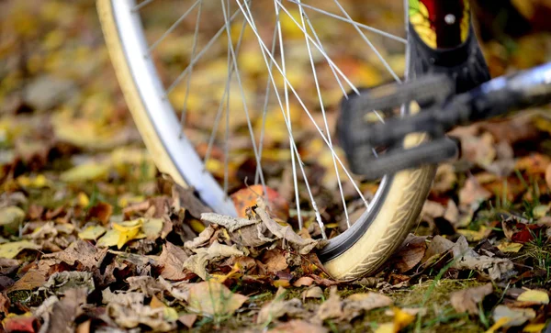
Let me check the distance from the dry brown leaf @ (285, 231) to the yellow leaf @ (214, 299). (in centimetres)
9.4 cm
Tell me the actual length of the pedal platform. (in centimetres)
9.7 cm
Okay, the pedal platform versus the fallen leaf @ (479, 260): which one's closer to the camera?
the pedal platform
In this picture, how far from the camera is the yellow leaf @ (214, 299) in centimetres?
77.9 cm
